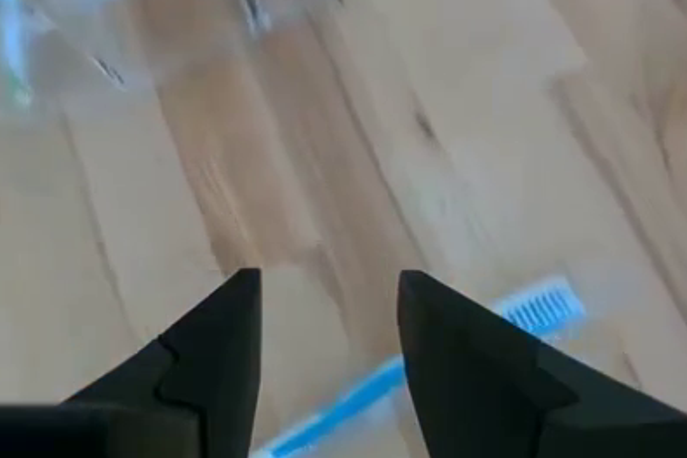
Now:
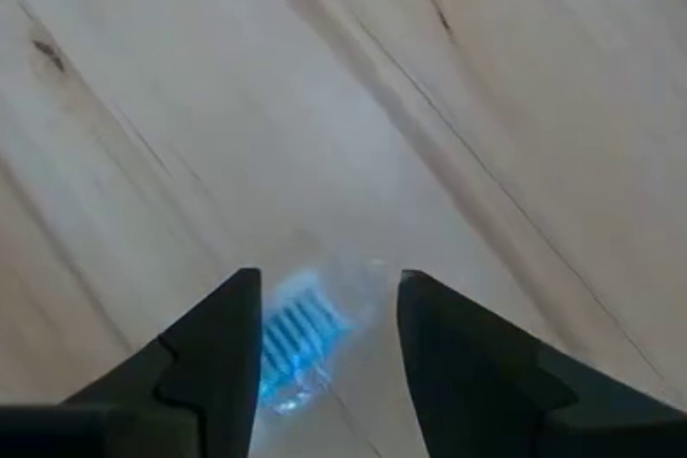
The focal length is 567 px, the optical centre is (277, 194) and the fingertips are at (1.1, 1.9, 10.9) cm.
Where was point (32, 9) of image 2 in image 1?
[418, 99]
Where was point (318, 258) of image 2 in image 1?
[567, 271]
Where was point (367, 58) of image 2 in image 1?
[613, 170]
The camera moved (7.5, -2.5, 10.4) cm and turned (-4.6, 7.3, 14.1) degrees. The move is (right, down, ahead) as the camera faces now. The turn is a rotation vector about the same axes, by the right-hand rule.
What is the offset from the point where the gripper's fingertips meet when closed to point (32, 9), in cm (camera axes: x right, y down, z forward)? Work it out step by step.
Same point in image 1: (418, 99)
Lens distortion: small
Corrected for the turn = (418, 99) rotated by (4.6, -7.3, -14.1) degrees = (313, 31)
Parallax in x = 313 − 32 = 281 px
Pixels from centre = 313 − 277 = 36 px
Depth = (focal length × move right − pixels from centre × move ahead) ÷ parallax = (567 × 7.5 − 36 × 10.4) ÷ 281 = (4252.5 − 374.4) ÷ 281 = 3878.1 ÷ 281 = 13.8 cm
Right of the camera = (x − centre x) × depth ÷ focal length = (32 − 277) × 13.8 ÷ 567 = -6.0 cm
Down from the camera = (y − centre y) × depth ÷ focal length = (9 − 194) × 13.8 ÷ 567 = -4.5 cm
From the fingertips = (right, down, depth) − fingertips = (-6.0, -4.5, 13.8) − (1.1, 1.9, 10.9) = (-7.1, -6.4, 2.9) cm
Between the fingers? no
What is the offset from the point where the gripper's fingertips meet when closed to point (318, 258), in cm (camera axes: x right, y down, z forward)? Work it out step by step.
Same point in image 1: (567, 271)
Lens distortion: small
Corrected for the turn = (567, 271) rotated by (4.6, -7.3, -14.1) degrees = (485, 162)
Parallax in x = 485 − 318 = 167 px
Pixels from centre = 485 − 277 = 208 px
Depth = (focal length × move right − pixels from centre × move ahead) ÷ parallax = (567 × 7.5 − 208 × 10.4) ÷ 167 = (4252.5 − 2163.2) ÷ 167 = 2089.3 ÷ 167 = 12.5 cm
Right of the camera = (x − centre x) × depth ÷ focal length = (318 − 277) × 12.5 ÷ 567 = 0.9 cm
Down from the camera = (y − centre y) × depth ÷ focal length = (258 − 194) × 12.5 ÷ 567 = 1.4 cm
From the fingertips = (right, down, depth) − fingertips = (0.9, 1.4, 12.5) − (1.1, 1.9, 10.9) = (-0.2, -0.5, 1.6) cm
Between the fingers? no
